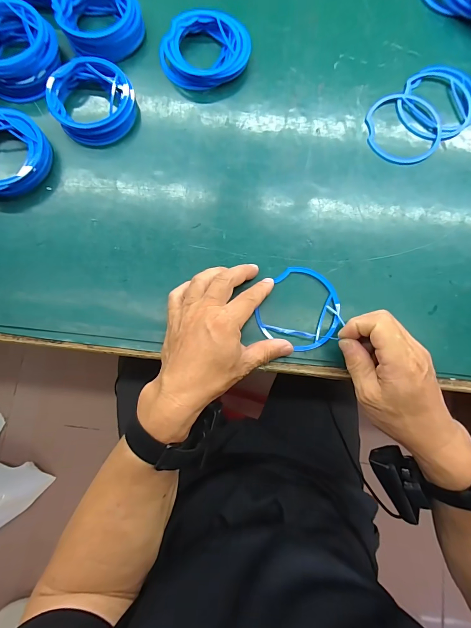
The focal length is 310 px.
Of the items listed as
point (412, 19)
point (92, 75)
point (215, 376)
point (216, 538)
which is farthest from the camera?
point (412, 19)

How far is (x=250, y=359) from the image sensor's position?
0.306 m

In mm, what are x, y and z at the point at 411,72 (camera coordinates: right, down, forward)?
(230, -315, 402)

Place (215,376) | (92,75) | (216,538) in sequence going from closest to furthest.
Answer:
(215,376)
(216,538)
(92,75)

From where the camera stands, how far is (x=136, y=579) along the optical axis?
0.279 meters

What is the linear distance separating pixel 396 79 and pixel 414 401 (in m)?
0.407

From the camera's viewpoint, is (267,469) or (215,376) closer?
(215,376)

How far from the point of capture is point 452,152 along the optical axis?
379mm

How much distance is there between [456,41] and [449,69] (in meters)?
0.054

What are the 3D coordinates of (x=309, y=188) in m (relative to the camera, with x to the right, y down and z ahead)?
(0.089, -0.153, 0.374)

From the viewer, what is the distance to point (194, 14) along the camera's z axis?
15.31 inches

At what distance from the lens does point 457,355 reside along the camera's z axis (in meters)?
0.339

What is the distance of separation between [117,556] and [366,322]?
11.80 inches

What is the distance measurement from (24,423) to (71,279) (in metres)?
0.983

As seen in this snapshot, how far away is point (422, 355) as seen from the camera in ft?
0.870

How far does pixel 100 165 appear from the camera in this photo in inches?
14.65

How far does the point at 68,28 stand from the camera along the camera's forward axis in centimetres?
37.7

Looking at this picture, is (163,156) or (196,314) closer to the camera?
(196,314)

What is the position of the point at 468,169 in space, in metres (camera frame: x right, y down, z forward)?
(0.285, -0.176, 0.377)

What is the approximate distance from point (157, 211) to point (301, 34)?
313mm

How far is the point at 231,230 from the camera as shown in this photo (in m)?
0.360

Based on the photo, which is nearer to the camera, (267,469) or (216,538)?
(216,538)

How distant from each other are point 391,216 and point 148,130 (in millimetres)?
315
